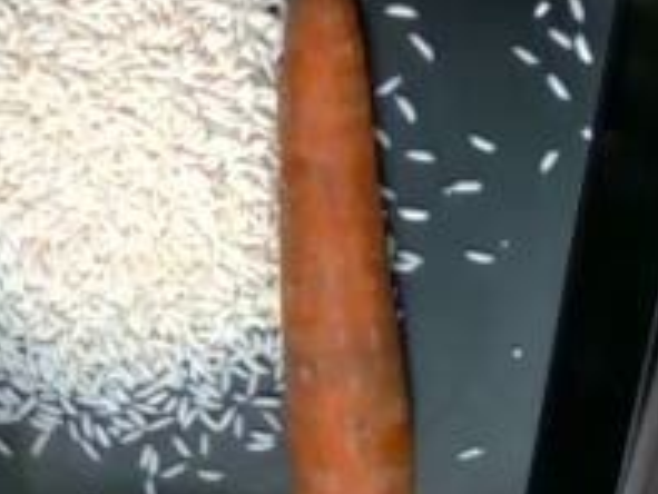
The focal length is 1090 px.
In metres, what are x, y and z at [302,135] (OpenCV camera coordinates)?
(-0.005, -0.023, 0.224)

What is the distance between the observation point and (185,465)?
0.263 m

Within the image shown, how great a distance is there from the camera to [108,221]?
0.242m

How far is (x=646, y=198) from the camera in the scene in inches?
9.06

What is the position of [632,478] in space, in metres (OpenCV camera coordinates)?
(0.068, 0.052, 0.238)

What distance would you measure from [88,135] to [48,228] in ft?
0.077

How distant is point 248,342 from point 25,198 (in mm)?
58

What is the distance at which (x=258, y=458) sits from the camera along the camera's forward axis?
0.262 metres

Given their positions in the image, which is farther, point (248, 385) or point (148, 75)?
point (248, 385)

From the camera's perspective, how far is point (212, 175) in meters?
0.240

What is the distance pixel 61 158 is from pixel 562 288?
115mm

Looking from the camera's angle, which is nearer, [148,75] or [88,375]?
[148,75]

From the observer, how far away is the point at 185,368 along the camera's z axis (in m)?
0.256

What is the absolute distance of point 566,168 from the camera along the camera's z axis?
0.242 metres

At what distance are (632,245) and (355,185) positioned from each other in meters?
0.063

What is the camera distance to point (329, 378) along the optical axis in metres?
0.230

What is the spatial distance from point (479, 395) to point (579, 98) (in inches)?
2.90

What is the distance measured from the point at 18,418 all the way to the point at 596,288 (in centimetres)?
13.7

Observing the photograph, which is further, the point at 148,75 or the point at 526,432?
the point at 526,432

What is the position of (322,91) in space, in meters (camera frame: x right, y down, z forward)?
(-0.001, -0.031, 0.222)

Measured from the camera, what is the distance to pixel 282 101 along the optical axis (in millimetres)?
226
